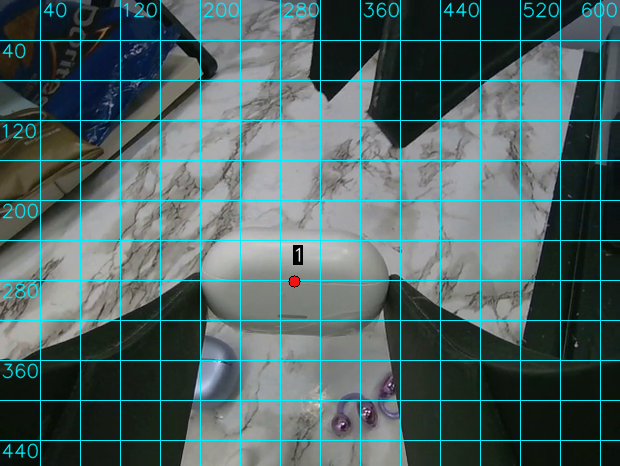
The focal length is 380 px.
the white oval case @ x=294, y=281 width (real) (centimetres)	3.7
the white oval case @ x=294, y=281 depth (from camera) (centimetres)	12.6
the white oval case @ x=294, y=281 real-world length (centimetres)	6.4
